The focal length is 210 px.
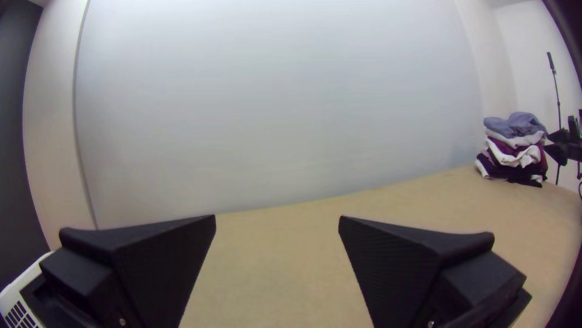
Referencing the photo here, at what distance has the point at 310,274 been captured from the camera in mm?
268

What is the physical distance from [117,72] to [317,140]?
0.676 meters

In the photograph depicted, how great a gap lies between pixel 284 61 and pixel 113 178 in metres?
0.647

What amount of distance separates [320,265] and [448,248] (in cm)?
27.2

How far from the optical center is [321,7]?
510 millimetres

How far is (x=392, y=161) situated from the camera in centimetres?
63.0

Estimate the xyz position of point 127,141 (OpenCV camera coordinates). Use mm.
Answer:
(-454, -82, 519)

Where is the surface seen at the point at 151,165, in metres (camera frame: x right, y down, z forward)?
(-0.367, -0.008, 0.540)

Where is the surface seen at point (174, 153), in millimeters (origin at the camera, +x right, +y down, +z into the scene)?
(-287, -40, 544)

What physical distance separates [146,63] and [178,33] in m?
0.133

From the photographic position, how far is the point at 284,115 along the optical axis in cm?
56.3

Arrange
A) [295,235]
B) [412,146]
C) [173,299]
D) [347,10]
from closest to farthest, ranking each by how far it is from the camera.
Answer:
[173,299] → [295,235] → [347,10] → [412,146]

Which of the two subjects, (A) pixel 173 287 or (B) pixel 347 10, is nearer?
(A) pixel 173 287

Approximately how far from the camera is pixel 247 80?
534mm

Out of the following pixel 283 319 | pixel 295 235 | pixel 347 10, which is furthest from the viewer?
pixel 347 10

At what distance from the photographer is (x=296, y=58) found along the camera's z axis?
536 mm

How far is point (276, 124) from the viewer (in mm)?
565

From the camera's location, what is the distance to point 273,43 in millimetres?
522

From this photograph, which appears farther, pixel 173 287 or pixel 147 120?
pixel 147 120

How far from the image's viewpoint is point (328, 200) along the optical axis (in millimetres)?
535

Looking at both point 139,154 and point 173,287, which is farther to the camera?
point 139,154

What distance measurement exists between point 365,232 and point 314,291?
200mm

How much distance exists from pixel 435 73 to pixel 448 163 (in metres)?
0.382
